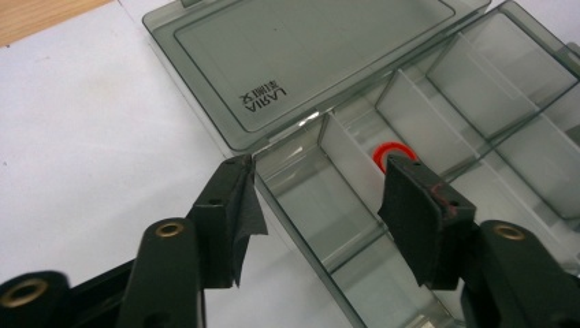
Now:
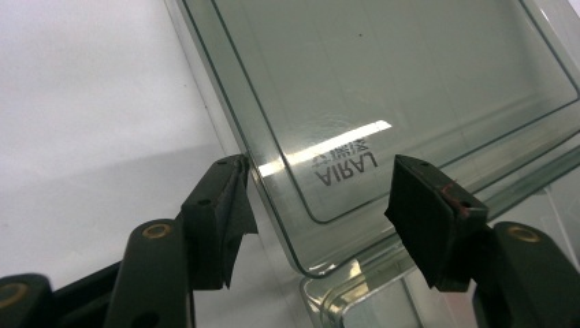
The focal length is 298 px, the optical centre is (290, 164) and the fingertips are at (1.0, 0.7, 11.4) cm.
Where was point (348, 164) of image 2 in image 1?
[266, 97]
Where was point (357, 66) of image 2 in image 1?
[273, 45]
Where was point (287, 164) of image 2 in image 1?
[228, 106]
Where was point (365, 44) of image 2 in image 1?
[279, 33]
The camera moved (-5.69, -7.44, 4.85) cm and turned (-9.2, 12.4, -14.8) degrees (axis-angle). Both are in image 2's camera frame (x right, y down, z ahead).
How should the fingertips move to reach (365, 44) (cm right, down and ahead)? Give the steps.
Same point in image 1: (279, 33)
Lens distortion: small
Corrected for the turn = (279, 33) rotated by (9.2, -12.4, 14.8) degrees = (254, -39)
Disparity in x = 254 − 365 = -111 px
Pixels from centre = 254 − 290 = -36 px
Depth = (focal length × move right − pixels from centre × move ahead) / disparity = (298 × (-5.69) − (-36) × 4.85) / (-111) = (-1695.62 − (-174.6)) / (-111) = -1521.02 / (-111) = 13.7 cm
Right of the camera = (x − centre x) × depth / focal length = (365 − 290) × 13.7 / 298 = 3.4 cm
Down from the camera = (y − centre y) × depth / focal length = (44 − 164) × 13.7 / 298 = -5.5 cm
From the fingertips = (right, down, depth) − fingertips = (3.4, -5.5, 13.7) − (1.0, 0.7, 11.4) = (2.4, -6.2, 2.3) cm
Is that point where the fingertips would close? no
